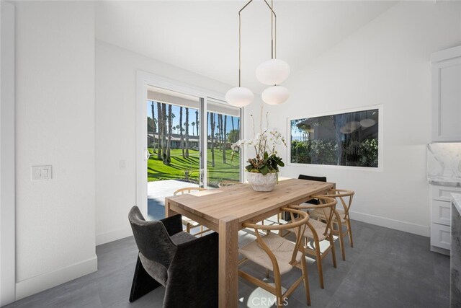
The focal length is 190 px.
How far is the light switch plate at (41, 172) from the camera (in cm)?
169.5
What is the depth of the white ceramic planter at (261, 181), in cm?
205.5
